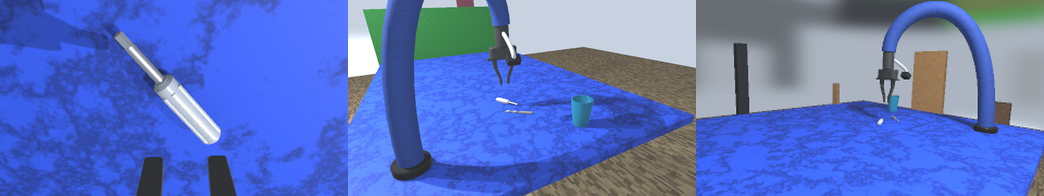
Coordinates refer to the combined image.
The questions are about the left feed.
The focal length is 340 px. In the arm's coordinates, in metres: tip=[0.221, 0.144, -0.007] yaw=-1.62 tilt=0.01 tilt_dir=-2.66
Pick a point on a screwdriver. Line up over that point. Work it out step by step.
Screwdriver: at (174, 95)
Spot straight below the gripper: (182, 61)
Offset right in the picture ≈ -0.005 m
Offset up in the picture ≈ -0.015 m
Picture right, in the arm's axes = (cos(yaw), sin(yaw)) = (cos(-1.62), sin(-1.62)) = (-0.049, -0.999)
Picture up, in the arm's axes = (-sin(yaw), cos(yaw)) = (0.999, -0.049)
Move = offset right × picture right + offset up × picture up = -0.005 × (-0.049, -0.999) + (-0.015) × (0.999, -0.049) = (-0.015, 0.006) m
New position = tip + move = (0.221, 0.144) + (-0.015, 0.006) = (0.206, 0.150) m
Length of the move = √((-0.015)² + 0.006²) = 0.016 m
Lined up before the move (within 0.02 m)? 0.016 < 0.02, so yes
